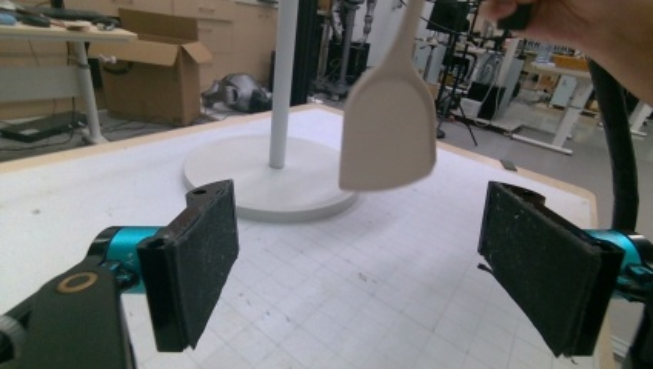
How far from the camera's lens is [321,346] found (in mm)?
211

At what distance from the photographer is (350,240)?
1.036 feet

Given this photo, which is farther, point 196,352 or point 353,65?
point 353,65

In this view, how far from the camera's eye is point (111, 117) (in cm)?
229.6

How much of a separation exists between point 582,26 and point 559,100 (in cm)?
403.3

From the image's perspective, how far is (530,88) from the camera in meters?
4.47

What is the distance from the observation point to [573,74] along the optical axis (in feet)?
9.87

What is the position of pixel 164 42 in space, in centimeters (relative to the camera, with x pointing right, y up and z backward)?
(-103.7, 90.9, -211.7)

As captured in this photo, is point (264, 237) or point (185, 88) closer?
point (264, 237)

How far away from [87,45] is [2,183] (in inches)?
86.71

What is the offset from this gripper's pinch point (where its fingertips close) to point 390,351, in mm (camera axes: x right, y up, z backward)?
(32, -100, -101)

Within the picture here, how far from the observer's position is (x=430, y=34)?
11.919 ft

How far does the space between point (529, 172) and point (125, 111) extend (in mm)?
2479

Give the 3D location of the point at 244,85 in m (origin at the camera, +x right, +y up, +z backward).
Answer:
(-0.645, 0.777, -2.609)

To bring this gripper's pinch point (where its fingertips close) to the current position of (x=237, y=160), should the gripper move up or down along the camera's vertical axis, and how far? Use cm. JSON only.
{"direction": "up", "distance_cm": 3.7}

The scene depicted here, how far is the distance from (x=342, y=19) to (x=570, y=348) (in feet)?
13.83

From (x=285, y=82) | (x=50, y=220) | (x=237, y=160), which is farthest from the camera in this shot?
(x=237, y=160)

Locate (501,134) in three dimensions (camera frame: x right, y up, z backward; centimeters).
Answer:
(179.1, 51.5, -341.2)

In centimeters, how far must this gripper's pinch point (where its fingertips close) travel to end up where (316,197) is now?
24.3

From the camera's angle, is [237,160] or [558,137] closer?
[237,160]

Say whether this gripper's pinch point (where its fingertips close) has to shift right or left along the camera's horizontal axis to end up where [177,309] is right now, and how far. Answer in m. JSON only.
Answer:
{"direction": "left", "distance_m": 0.040}

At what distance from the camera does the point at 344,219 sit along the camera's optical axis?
346 mm

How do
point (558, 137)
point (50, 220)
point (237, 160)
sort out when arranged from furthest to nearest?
point (558, 137) > point (237, 160) > point (50, 220)

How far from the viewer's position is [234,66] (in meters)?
3.14

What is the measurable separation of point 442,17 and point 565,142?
1.86 meters

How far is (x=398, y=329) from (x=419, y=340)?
0.01 meters

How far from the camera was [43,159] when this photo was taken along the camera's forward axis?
37.2cm
